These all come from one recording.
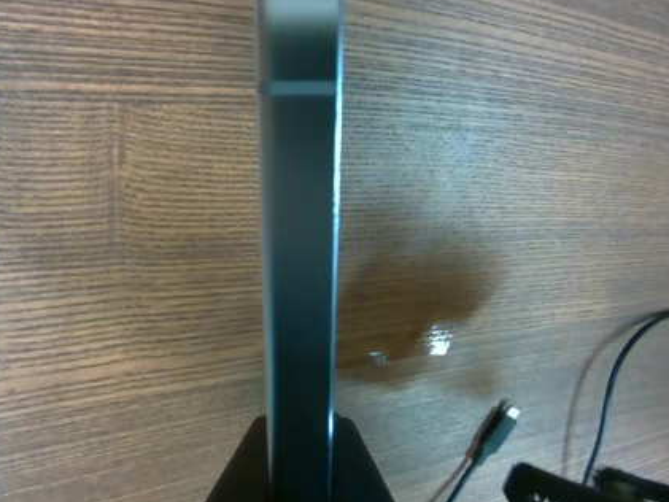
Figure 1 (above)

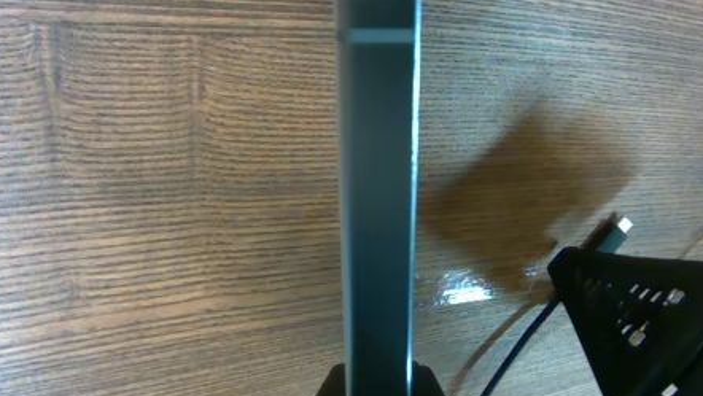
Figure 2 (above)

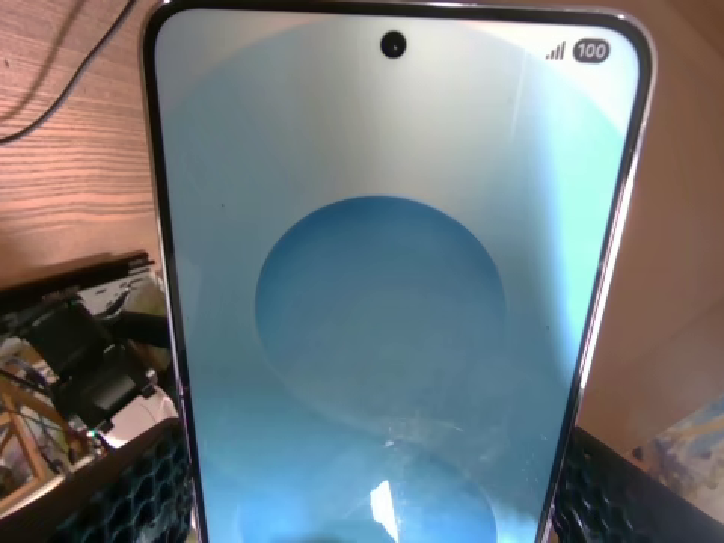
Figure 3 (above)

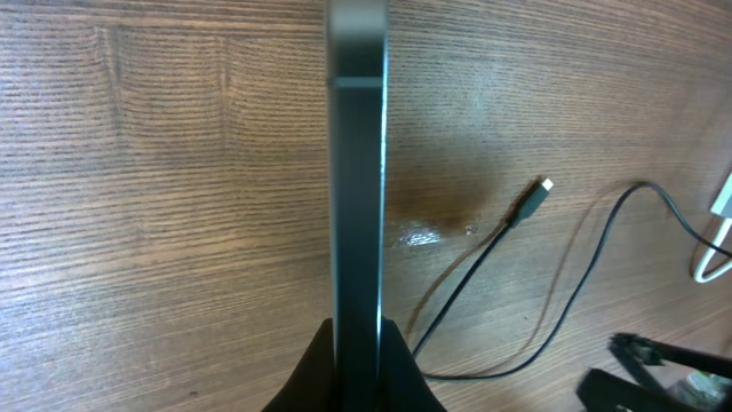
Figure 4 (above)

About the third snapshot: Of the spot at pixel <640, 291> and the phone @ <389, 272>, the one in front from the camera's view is the phone @ <389, 272>.
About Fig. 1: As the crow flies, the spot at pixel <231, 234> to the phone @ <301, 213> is 127 mm.
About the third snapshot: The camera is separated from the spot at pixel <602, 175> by 69 mm.
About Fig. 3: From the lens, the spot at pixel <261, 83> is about 68 mm away.
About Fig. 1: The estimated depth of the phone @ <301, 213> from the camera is 55 mm.
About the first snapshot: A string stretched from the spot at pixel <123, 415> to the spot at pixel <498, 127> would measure 187 mm.
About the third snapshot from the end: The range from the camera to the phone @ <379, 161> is 55 mm.
